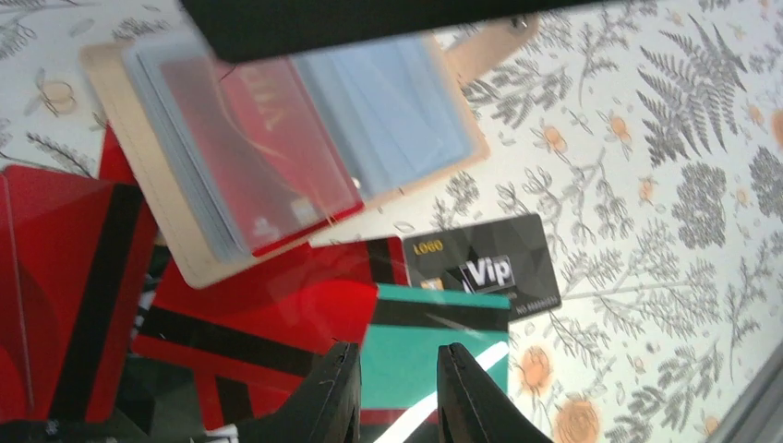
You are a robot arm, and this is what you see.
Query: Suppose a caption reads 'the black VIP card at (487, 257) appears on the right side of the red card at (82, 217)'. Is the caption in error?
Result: no
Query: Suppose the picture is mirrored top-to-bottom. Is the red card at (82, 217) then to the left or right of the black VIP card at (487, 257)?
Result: left
